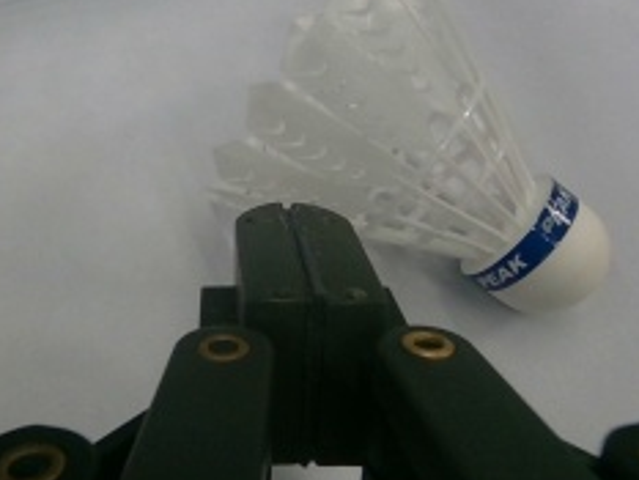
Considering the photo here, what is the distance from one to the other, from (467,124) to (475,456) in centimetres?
7.0

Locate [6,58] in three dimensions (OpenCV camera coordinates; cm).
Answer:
(-8.4, -4.9, 15.2)

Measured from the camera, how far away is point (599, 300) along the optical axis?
144mm

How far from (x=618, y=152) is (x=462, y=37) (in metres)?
0.05

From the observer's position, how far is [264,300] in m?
0.08

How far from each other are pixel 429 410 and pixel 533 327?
83 millimetres

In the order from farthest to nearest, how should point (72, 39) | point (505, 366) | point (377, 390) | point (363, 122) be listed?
point (72, 39), point (505, 366), point (363, 122), point (377, 390)

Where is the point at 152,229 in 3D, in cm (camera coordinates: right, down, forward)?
(-4.0, -0.3, 13.8)

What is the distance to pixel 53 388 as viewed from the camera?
4.73 inches

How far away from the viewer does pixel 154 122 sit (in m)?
0.15

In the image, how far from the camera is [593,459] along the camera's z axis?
64mm

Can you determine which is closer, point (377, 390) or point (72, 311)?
point (377, 390)

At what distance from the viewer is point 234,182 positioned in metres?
0.12

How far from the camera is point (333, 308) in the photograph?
3.18 inches

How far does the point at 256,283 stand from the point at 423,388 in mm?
28

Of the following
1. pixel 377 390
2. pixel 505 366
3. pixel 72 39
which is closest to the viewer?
pixel 377 390

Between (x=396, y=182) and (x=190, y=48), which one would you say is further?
(x=190, y=48)

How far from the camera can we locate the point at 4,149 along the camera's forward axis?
142 millimetres

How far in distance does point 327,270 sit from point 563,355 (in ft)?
0.24

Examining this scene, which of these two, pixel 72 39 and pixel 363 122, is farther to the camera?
pixel 72 39

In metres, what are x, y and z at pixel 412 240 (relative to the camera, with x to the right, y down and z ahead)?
(0.017, 0.000, 0.112)

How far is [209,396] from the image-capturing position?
0.06 m

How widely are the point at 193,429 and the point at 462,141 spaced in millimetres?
79
